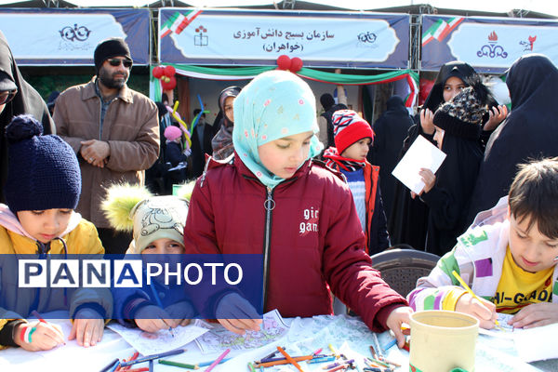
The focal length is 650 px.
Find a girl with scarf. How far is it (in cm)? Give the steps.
Location: (286, 214)
Edge pixels: (236, 99), (400, 346)
Apparent size = √((400 - 236)² + (346 - 99)²) = 296 px
Physical size ≈ 79.2 cm
Depth = focal length × physical size / apparent size = 650 × 79.2 / 296 = 173.9 cm
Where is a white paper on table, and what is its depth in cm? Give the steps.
Location: (157, 338)
Edge pixels: (108, 327), (206, 331)
Apparent size = √((206 - 108)² + (331 - 327)²) = 98 px
Physical size ≈ 23.2 cm
Depth = focal length × physical size / apparent size = 650 × 23.2 / 98 = 153.9 cm
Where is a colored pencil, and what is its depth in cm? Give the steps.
Location: (153, 357)
Edge pixels: (120, 365), (185, 349)
Apparent size = √((185 - 120)² + (365 - 349)²) = 67 px
Physical size ≈ 15.0 cm
Depth = focal length × physical size / apparent size = 650 × 15.0 / 67 = 145.5 cm
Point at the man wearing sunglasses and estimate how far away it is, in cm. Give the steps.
Location: (108, 135)
Edge pixels: (108, 40), (108, 252)
Apparent size = 252 - 40 = 212 px
Physical size ≈ 92.9 cm
Depth = focal length × physical size / apparent size = 650 × 92.9 / 212 = 284.8 cm
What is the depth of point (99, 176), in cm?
283.9
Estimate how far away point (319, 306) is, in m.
1.787
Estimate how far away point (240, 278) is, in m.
1.742
